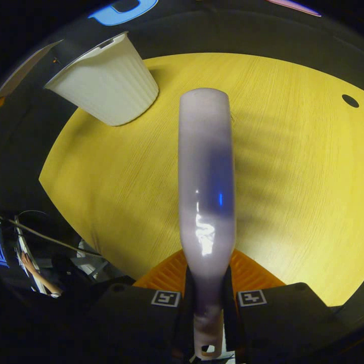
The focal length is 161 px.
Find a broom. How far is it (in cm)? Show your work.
Pixel: (205, 186)
Opposite edges: (179, 226), (235, 224)
Size in pixels = sqrt((235 - 179)^2 + (226 - 224)^2) = 56 px
Real size ≈ 3.4 cm
Depth = focal length * real size / size in pixels = 161 * 3.4 / 56 = 9.8 cm
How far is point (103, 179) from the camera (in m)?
0.233
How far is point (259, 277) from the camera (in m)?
0.085
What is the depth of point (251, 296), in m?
0.062
